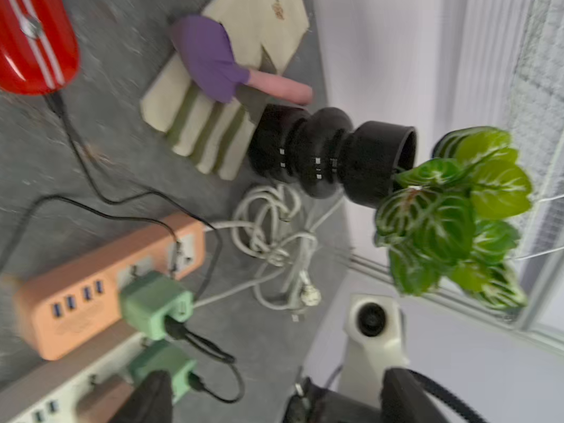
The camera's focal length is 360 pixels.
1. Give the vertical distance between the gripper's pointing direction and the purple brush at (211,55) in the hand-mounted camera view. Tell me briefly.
Should be 1.5 in up.
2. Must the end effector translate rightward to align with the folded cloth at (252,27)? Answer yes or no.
No
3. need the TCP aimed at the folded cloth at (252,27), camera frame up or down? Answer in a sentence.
It has to go up to point at the folded cloth at (252,27).
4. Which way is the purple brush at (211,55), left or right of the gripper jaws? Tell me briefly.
My answer: left.
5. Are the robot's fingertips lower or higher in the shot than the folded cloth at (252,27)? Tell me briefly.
The robot's fingertips are lower in the shot.
